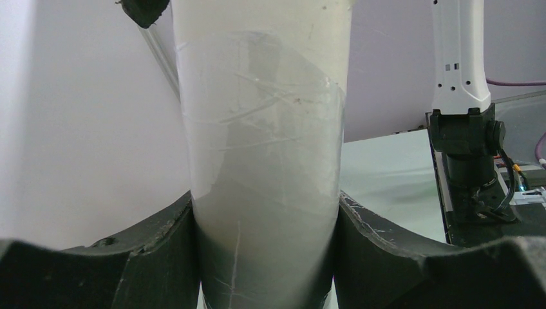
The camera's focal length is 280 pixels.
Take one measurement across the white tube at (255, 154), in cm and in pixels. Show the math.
True size: about 5.0 cm
Endpoints: (190, 154), (339, 154)
Size in the image = 339 - 190 = 149 px
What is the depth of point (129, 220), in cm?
74.6
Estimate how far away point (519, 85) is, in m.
0.63
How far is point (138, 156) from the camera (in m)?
0.80
